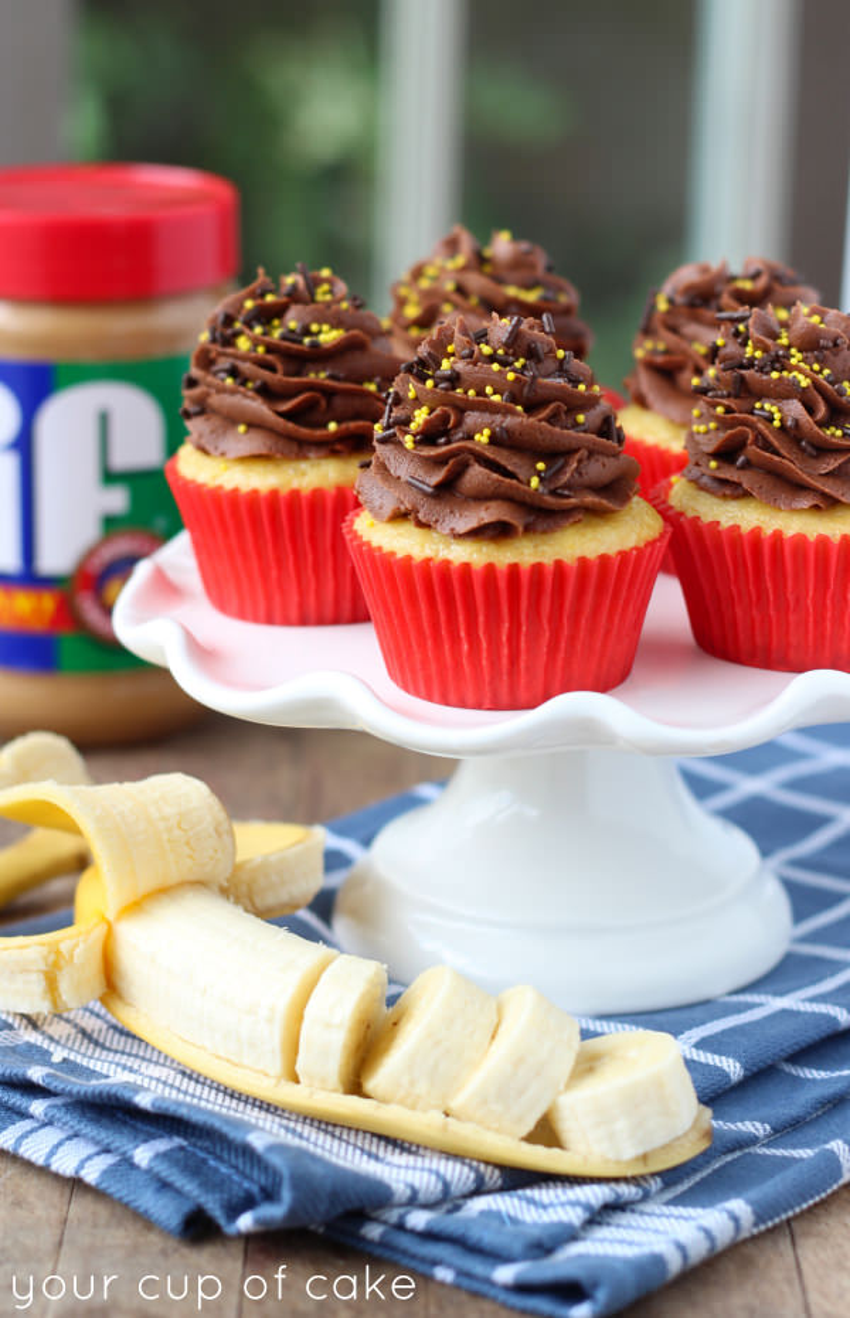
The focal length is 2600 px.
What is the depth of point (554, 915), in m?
0.583
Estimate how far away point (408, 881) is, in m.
0.604
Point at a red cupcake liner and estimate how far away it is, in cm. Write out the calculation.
Location: (506, 622)
Endpoints: (373, 619), (642, 622)
Size in pixels = √((642 - 373)² + (622 - 619)²) = 269 px
Physical size ≈ 5.8 cm
Depth = focal length × physical size / size in pixels = 2600 × 5.8 / 269 = 56.1 cm
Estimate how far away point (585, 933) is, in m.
0.581
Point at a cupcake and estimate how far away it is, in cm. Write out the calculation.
Location: (502, 524)
Endpoints: (490, 317), (519, 705)
Size in pixels = √((519 - 490)² + (705 - 317)²) = 389 px
Physical size ≈ 8.3 cm
Depth = focal length × physical size / size in pixels = 2600 × 8.3 / 389 = 55.5 cm
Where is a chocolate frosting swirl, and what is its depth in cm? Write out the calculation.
Location: (496, 435)
Endpoints: (377, 438), (621, 435)
Size in pixels = √((621 - 377)² + (438 - 435)²) = 244 px
Physical size ≈ 5.1 cm
Depth = focal length × physical size / size in pixels = 2600 × 5.1 / 244 = 54.3 cm
